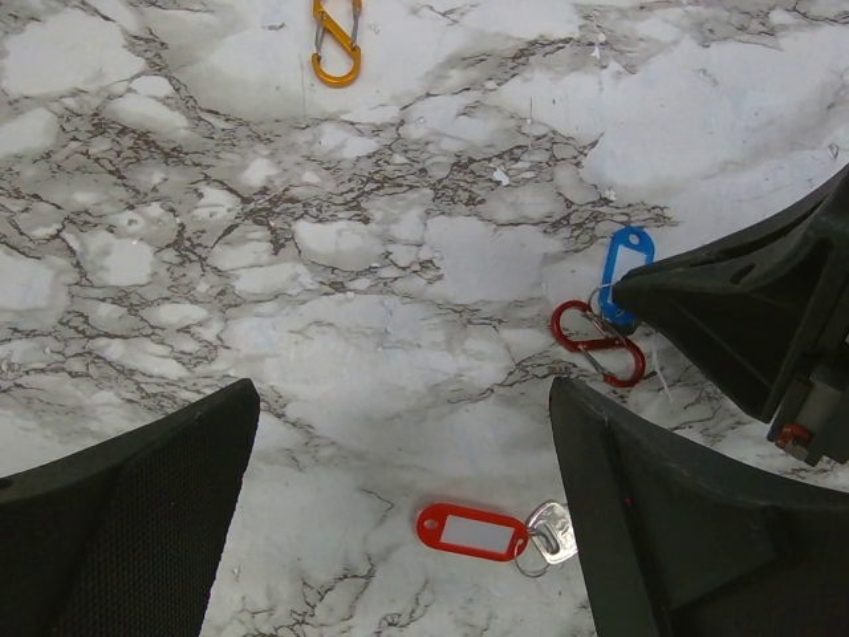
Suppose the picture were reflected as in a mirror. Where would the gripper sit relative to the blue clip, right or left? right
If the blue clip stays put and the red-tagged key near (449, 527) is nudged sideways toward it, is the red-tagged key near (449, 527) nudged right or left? right
